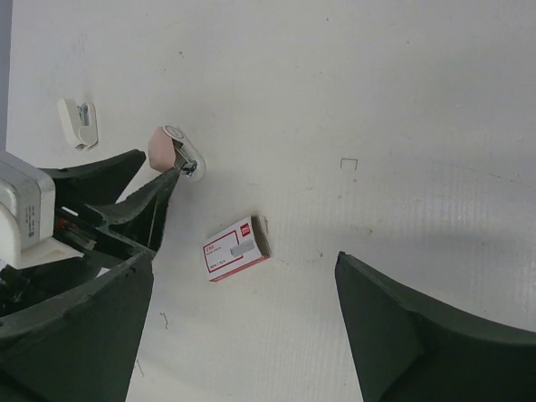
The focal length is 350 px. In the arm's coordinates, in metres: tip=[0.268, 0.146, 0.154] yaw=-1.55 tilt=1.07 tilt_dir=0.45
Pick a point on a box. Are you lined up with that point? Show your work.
Box: pixel (239, 246)
Where the gripper would land, going straight down: (358, 250)
Error right in the image ≈ -0.101 m
Error up in the image ≈ 0.001 m
Image right, in the arm's axes = (cos(yaw), sin(yaw)) = (cos(-1.55), sin(-1.55)) = (0.021, -1.000)
Image up, in the arm's axes = (-sin(yaw), cos(yaw)) = (1.000, 0.021)
Move = error right × image right + error up × image up = -0.101 × (0.021, -1.000) + 0.001 × (1.000, 0.021) = (-0.001, 0.101) m
New position = tip + move = (0.268, 0.146) + (-0.001, 0.101) = (0.267, 0.247) m
Length of the move = √((-0.001)² + 0.101²) = 0.101 m
Lined up (within 0.02 m)? 0.101 ≥ 0.02, so no
